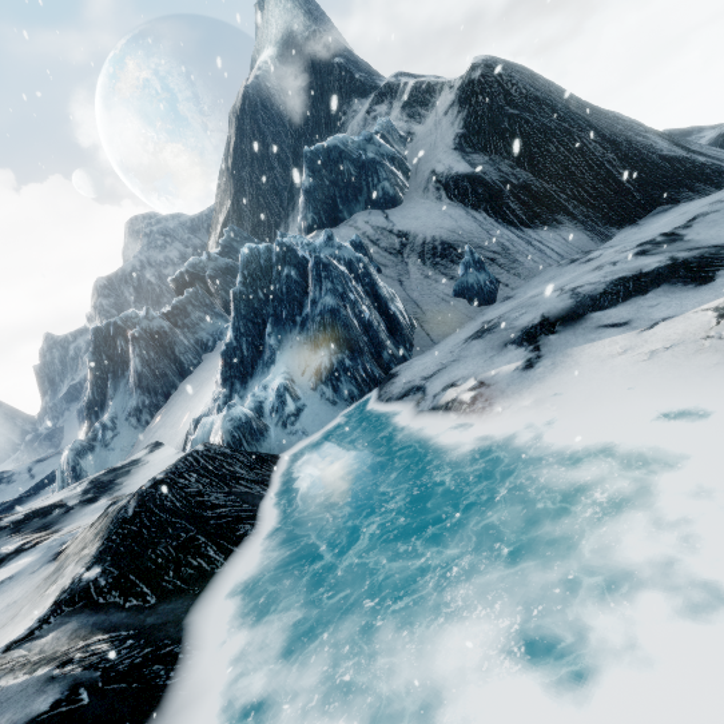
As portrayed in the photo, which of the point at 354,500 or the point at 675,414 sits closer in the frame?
the point at 675,414

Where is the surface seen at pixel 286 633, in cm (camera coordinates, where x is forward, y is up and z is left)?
(440, -286, 79)

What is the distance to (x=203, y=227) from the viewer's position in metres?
79.7

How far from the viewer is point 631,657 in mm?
2612

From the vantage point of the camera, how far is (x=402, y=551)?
4.90m

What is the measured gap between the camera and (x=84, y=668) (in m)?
4.37

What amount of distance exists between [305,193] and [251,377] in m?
11.5

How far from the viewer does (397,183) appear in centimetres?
2098

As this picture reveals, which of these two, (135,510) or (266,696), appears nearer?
(266,696)

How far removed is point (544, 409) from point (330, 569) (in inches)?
145

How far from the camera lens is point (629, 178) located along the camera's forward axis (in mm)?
17871

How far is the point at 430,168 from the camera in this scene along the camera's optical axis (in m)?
20.7

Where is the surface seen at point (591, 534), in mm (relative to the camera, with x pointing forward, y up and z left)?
(3738, -1588, -2105)

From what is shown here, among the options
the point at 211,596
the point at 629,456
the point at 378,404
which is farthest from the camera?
the point at 378,404

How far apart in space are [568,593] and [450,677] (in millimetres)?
1143

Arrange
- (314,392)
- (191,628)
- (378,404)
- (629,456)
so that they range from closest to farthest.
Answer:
(629,456) → (191,628) → (378,404) → (314,392)

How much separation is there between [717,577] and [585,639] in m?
1.01

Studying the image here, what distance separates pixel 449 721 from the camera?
2.80 meters

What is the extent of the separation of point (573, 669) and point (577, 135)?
857 inches

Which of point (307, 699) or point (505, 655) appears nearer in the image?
point (505, 655)

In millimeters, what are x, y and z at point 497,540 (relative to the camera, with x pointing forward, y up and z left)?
(4295, -1861, -1418)

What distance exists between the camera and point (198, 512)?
281 inches

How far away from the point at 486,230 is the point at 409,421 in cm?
1138
